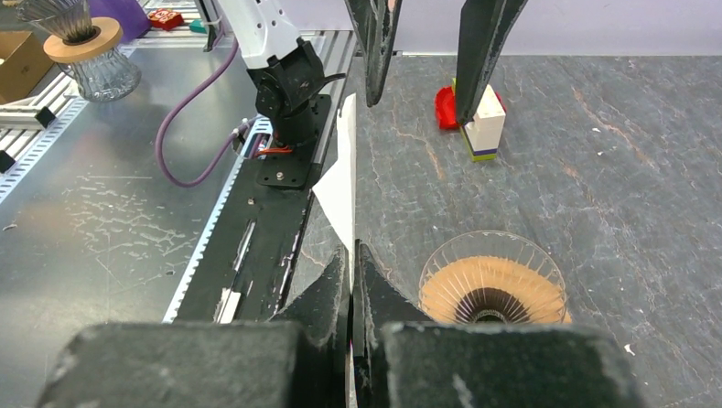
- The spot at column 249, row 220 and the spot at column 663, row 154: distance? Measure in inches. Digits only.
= 21.8
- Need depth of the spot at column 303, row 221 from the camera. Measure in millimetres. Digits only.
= 508
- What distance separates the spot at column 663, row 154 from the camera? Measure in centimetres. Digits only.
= 52.4
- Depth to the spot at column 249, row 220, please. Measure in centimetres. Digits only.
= 51.2
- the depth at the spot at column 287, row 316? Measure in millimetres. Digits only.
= 82
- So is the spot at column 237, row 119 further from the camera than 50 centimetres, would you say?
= yep
